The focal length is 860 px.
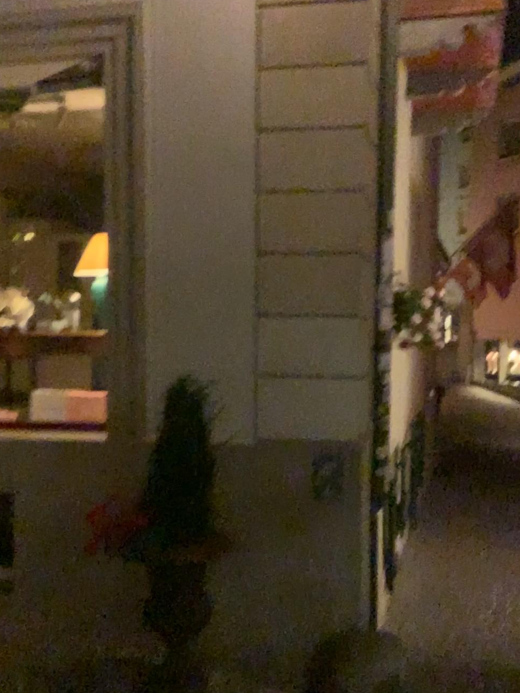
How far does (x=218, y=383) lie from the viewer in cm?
448

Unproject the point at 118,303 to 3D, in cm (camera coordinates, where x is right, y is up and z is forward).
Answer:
(-75, 23, 458)

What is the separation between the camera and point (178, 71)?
14.7 ft

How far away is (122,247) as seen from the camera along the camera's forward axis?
4.55 meters

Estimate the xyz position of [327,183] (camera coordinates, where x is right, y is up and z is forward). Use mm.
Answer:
(341, 828, 4362)

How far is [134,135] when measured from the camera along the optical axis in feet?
14.9

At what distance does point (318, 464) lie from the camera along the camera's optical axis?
4357mm

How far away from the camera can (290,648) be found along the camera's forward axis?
4.43 metres

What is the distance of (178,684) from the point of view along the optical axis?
4.07m

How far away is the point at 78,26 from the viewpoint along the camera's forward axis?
459cm

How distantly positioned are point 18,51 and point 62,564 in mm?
2784

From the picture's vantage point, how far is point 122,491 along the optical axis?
4620mm

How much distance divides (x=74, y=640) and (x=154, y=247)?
2077mm

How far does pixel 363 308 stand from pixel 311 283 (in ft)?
1.01

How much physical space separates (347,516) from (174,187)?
1.91 m

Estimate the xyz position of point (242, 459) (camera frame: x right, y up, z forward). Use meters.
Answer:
(-0.09, -0.58, 4.43)
